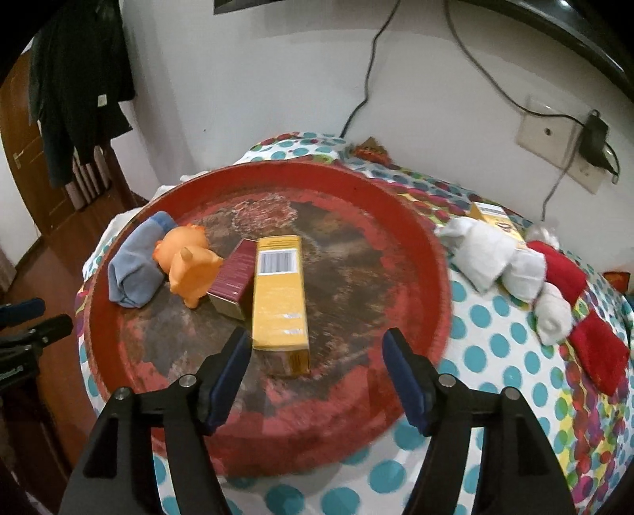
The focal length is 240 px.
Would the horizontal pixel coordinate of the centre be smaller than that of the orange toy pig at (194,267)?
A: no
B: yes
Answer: A
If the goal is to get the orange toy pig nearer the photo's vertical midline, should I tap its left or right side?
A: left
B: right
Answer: A
